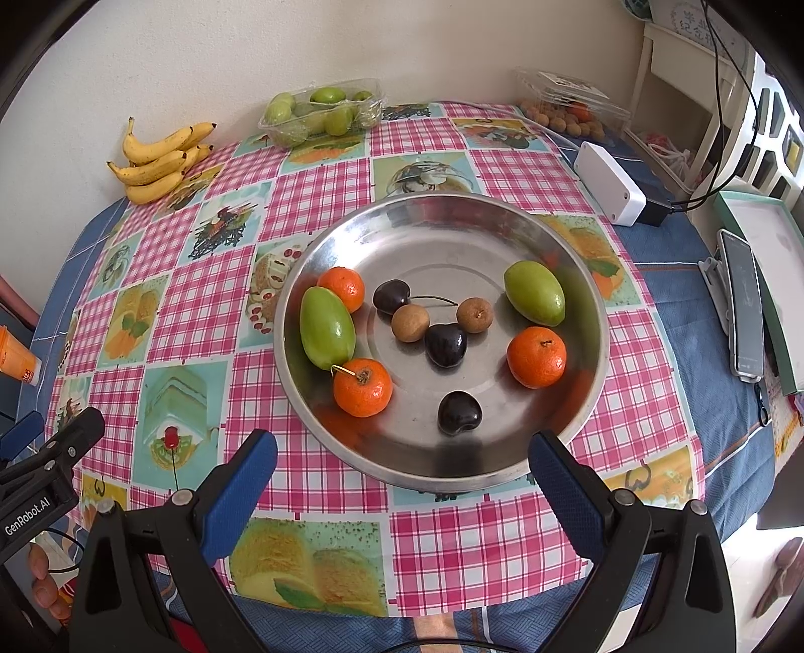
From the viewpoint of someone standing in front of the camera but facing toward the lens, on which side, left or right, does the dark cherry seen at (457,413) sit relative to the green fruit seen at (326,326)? Left.
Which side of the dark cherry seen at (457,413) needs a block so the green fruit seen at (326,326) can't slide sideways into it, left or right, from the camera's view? Left.
